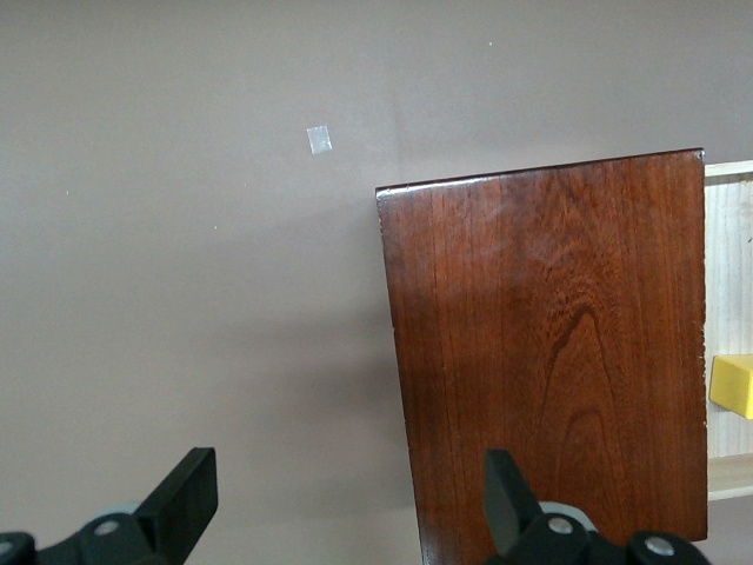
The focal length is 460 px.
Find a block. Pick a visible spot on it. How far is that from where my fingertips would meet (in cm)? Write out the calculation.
Where the fingertips would meet: pixel (351, 460), depth ~ 16.4 cm
Block: pixel (732, 385), depth ~ 45.7 cm
Forward = object depth - fingertip depth = 45.7 - 16.4 = 29.3 cm
Right of the fingertips ~ 36.6 cm
Down from the fingertips ~ 3.7 cm
Total distance = sqrt(forward**2 + right**2 + down**2) = sqrt(29.3**2 + 36.6**2 + 3.7**2) = 47.0 cm
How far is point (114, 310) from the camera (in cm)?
57.6
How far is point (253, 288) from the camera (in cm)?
57.4
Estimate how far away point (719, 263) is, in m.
0.459
